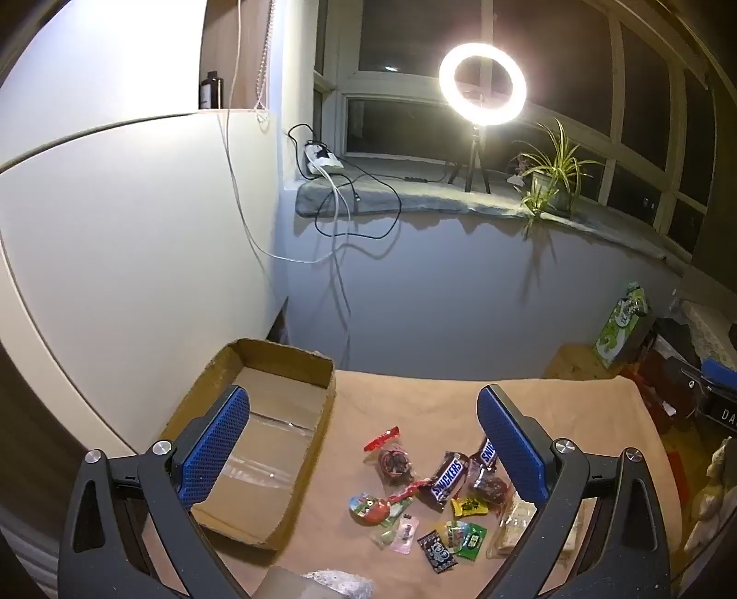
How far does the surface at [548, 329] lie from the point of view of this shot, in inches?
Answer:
Approximately 32.5 inches.
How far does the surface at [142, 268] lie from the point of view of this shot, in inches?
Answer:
I'd estimate 9.8 inches.
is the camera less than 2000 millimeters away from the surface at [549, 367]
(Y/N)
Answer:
Y
